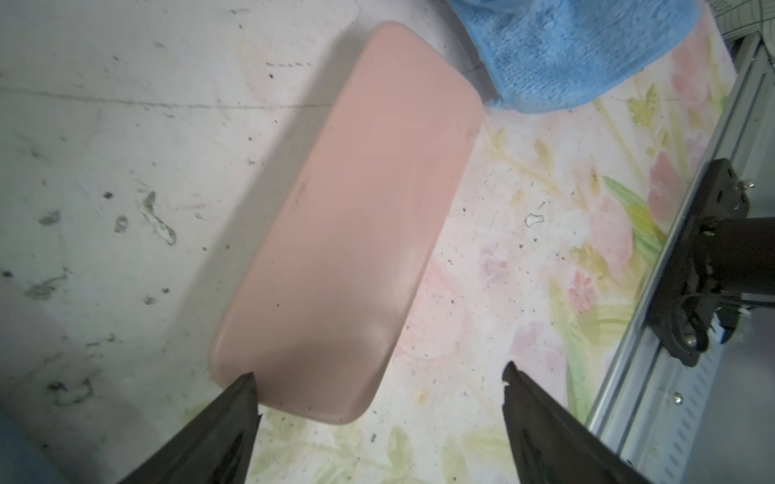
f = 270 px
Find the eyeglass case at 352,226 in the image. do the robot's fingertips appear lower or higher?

Lower

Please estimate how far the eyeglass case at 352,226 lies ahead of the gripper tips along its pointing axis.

3.9 cm

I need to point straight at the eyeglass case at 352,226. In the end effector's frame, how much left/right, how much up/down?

Left: 1.3 cm and up: 4.1 cm

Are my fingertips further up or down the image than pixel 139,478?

Up

